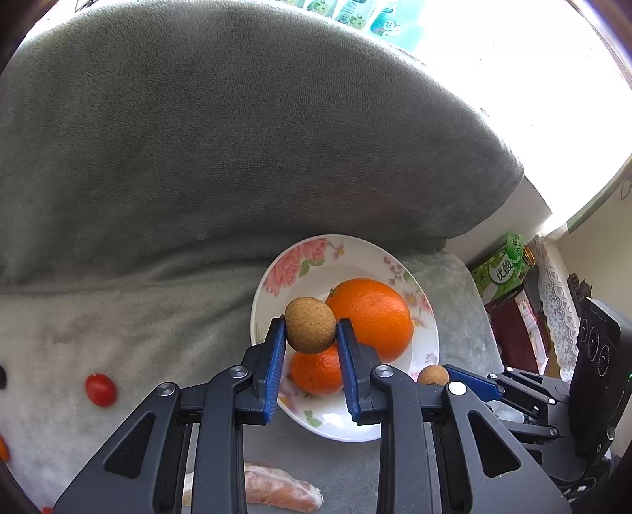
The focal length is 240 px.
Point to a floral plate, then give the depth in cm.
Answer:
(273, 285), 18.1 cm

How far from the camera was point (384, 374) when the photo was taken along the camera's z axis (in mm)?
77

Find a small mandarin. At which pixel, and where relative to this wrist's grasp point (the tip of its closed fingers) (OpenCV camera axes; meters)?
(316, 374), offset (0.003, 0.036, 0.013)

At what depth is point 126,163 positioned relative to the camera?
0.100 metres

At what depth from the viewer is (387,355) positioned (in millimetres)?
165

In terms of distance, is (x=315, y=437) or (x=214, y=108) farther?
(x=315, y=437)

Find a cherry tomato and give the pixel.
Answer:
(101, 390)

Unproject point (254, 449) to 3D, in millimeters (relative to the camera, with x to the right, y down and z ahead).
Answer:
(-42, 136, 135)

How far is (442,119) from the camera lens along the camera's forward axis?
0.448 ft

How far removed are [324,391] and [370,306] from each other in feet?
0.215

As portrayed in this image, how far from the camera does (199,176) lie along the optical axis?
5.11 inches

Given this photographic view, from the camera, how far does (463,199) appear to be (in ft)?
0.787

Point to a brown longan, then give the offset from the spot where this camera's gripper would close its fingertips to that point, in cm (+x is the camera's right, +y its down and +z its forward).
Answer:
(310, 324), offset (0.0, -0.6, -1.9)

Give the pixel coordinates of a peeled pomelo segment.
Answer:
[283, 492]

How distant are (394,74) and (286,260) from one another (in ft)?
0.507

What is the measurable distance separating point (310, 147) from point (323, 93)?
0.038 metres

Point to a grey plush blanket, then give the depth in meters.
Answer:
(198,158), 0.119 meters

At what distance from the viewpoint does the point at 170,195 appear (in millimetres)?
134

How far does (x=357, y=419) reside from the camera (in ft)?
0.218

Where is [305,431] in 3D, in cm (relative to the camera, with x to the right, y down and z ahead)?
(-0.5, 13.1, 15.6)

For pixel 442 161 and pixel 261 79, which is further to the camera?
pixel 442 161

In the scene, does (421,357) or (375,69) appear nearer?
(375,69)

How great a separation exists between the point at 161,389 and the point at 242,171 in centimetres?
12.6
